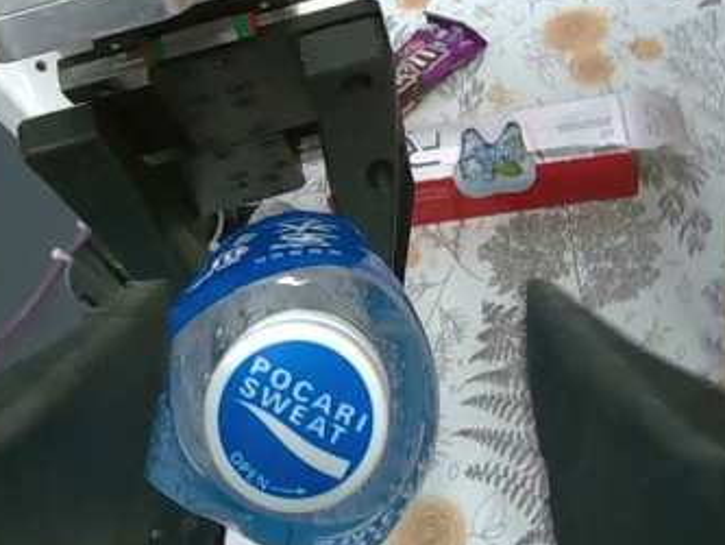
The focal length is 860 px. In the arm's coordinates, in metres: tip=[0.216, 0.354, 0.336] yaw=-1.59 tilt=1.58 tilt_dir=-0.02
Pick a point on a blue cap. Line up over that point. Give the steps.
Blue cap: at (297, 408)
Where the gripper would land: (352, 312)
Gap right in the image ≈ -0.010 m
Gap up in the image ≈ -0.017 m
Image right, in the arm's axes = (cos(yaw), sin(yaw)) = (cos(-1.59), sin(-1.59)) = (-0.019, -1.000)
Image up, in the arm's axes = (-sin(yaw), cos(yaw)) = (1.000, -0.019)
Move = gap right · image right + gap up · image up = -0.010 · (-0.019, -1.000) + (-0.017) · (1.000, -0.019) = (-0.017, 0.010) m
Goal = tip + move = (0.216, 0.354) + (-0.017, 0.010) = (0.199, 0.364) m
Length of the move = √((-0.017)² + 0.010²) = 0.01972 m
Lined up before moving (within 0.02 m)? 0.01972 < 0.02, so yes
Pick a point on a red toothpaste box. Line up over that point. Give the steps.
Red toothpaste box: at (554, 153)
Where the gripper would land: (352, 312)
Gap right in the image ≈ 0.040 m
Gap up in the image ≈ 0.264 m
Image right, in the arm's axes = (cos(yaw), sin(yaw)) = (cos(-1.59), sin(-1.59)) = (-0.019, -1.000)
Image up, in the arm's axes = (-sin(yaw), cos(yaw)) = (1.000, -0.019)
Move = gap right · image right + gap up · image up = 0.040 · (-0.019, -1.000) + 0.264 · (1.000, -0.019) = (0.263, -0.045) m
Goal = tip + move = (0.216, 0.354) + (0.263, -0.045) = (0.479, 0.309) m
Length of the move = √(0.263² + (-0.045)²) = 0.267 m
Lined up before moving (within 0.02 m)? 0.267 ≥ 0.02, so no
